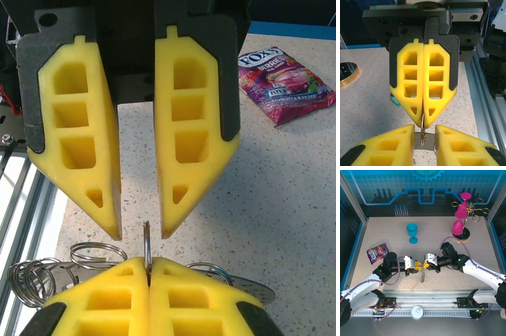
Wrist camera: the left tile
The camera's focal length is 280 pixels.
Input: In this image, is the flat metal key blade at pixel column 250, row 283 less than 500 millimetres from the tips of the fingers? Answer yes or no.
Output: yes
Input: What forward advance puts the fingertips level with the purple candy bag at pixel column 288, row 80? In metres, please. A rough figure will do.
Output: 0.37 metres
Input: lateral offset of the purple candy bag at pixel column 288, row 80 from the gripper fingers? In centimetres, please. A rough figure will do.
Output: 22 centimetres right
